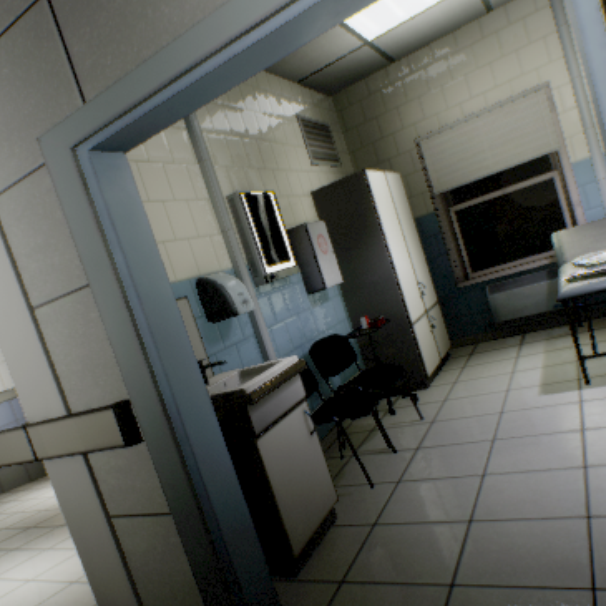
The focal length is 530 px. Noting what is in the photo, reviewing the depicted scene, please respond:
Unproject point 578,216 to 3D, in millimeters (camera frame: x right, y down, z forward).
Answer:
(2756, -845, 5797)

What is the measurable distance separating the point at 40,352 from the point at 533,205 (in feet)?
17.8

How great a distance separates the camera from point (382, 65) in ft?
20.3

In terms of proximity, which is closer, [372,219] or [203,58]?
[203,58]

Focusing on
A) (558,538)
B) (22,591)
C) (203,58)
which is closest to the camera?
(203,58)

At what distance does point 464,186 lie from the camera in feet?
20.9

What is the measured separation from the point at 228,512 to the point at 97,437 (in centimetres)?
62

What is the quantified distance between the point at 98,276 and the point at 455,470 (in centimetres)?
238

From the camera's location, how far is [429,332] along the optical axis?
5503 millimetres

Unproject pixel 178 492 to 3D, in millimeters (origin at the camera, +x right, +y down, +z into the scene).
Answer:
(-493, 744, 1989)

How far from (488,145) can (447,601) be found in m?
5.00

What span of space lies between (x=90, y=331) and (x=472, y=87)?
5278 mm

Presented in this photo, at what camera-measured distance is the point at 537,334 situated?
597 centimetres

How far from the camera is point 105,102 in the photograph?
1.79m

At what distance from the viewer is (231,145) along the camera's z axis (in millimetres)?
4205

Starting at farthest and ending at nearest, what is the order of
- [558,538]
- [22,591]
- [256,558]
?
1. [22,591]
2. [558,538]
3. [256,558]

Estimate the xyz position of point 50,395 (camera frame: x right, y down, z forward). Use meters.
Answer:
(-1.11, 0.41, 2.21)

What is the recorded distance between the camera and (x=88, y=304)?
2.04 m

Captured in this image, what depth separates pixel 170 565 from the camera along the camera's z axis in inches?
83.7

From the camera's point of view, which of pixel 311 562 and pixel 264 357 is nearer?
pixel 311 562

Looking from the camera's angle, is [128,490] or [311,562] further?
[311,562]

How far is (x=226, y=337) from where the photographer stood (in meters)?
3.47

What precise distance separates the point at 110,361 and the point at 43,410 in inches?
19.9
